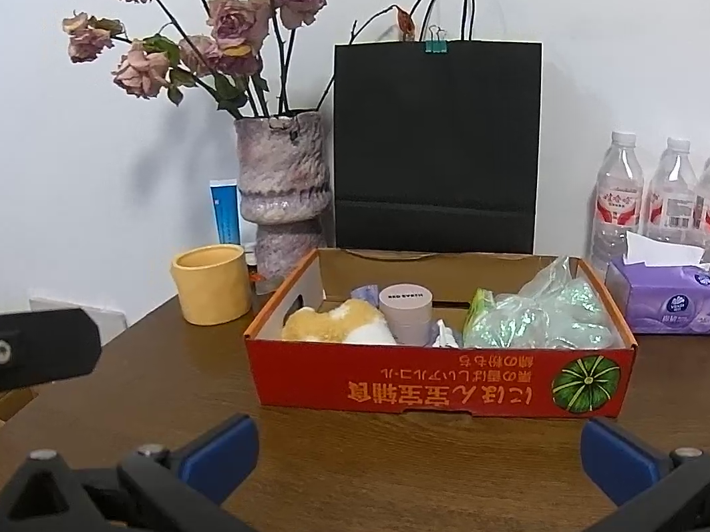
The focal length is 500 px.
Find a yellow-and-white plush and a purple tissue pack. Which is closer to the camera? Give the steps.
Yellow-and-white plush: at (338, 322), depth ≈ 47.0 cm
Purple tissue pack: at (668, 299), depth ≈ 53.0 cm
Comparison: 47.0 < 53.0
Closer: yellow-and-white plush
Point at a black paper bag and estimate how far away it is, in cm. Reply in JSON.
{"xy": [438, 149], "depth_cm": 57.1}
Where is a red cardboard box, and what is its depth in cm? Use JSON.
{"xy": [441, 389], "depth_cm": 41.0}
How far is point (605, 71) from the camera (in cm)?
59.0
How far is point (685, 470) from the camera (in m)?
0.077
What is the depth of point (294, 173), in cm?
63.4
